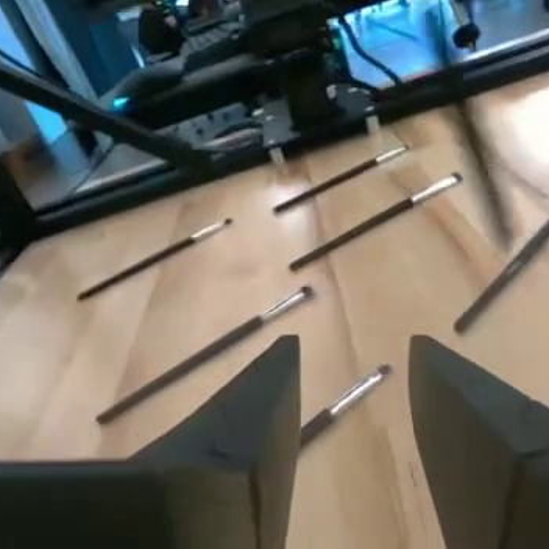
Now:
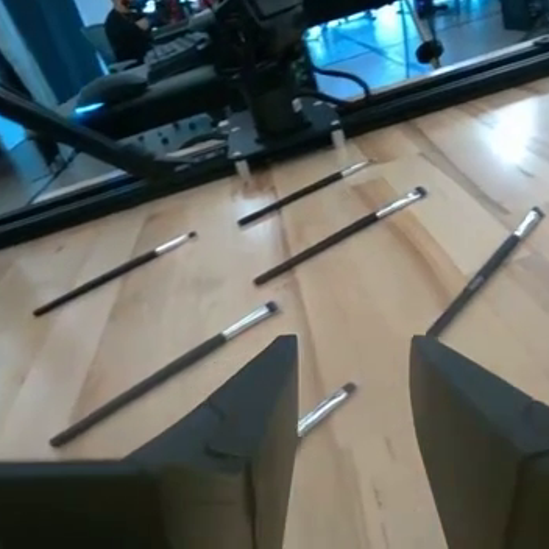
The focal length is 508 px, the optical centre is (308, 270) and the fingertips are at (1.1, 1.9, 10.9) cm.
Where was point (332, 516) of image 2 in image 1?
[368, 493]
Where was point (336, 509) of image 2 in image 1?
[371, 486]
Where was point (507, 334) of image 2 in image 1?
[546, 318]
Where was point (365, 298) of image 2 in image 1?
[400, 283]
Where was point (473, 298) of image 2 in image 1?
[510, 282]
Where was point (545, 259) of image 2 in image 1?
out of view
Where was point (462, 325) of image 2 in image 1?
[499, 309]
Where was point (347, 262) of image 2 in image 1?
[381, 248]
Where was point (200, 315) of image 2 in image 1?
[237, 299]
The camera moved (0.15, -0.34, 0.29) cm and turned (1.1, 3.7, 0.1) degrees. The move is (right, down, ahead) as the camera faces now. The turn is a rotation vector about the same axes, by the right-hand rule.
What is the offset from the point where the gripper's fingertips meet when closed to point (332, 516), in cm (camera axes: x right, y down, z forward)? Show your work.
Match in image 1: (368, 493)
Lens distortion: small
Corrected for the turn = (368, 493) rotated by (-1.1, -3.7, -0.1) degrees = (336, 503)
Disparity in y = 503 − 516 = -13 px
Pixels from centre = 503 − 270 = 233 px
Depth = (focal length × move down − pixels from centre × move ahead) ÷ disparity = (508 × (-0.34) − 233 × 0.29) ÷ (-13) = (-172.72 − 67.57) ÷ (-13) = -240.29 ÷ (-13) = 18.5 cm
Right of the camera = (x − centre x) × depth ÷ focal length = (332 − 308) × 18.5 ÷ 508 = 0.9 cm
Down from the camera = (y − centre y) × depth ÷ focal length = (516 − 270) × 18.5 ÷ 508 = 9.0 cm
Offset = (right, down, depth) − fingertips = (0.9, 9.0, 18.5) − (1.1, 1.9, 10.9) = (-0.2, 7.1, 7.6) cm
Between the fingers? no
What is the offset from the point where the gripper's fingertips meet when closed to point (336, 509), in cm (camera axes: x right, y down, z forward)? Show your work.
Match in image 1: (371, 486)
Lens distortion: small
Corrected for the turn = (371, 486) rotated by (-1.1, -3.7, -0.1) degrees = (339, 496)
Disparity in y = 496 − 509 = -13 px
Pixels from centre = 496 − 270 = 226 px
Depth = (focal length × move down − pixels from centre × move ahead) ÷ disparity = (508 × (-0.34) − 226 × 0.29) ÷ (-13) = (-172.72 − 65.54) ÷ (-13) = -238.26 ÷ (-13) = 18.3 cm
Right of the camera = (x − centre x) × depth ÷ focal length = (336 − 308) × 18.3 ÷ 508 = 1.0 cm
Down from the camera = (y − centre y) × depth ÷ focal length = (509 − 270) × 18.3 ÷ 508 = 8.6 cm
Offset = (right, down, depth) − fingertips = (1.0, 8.6, 18.3) − (1.1, 1.9, 10.9) = (-0.1, 6.7, 7.4) cm
Between the fingers? no
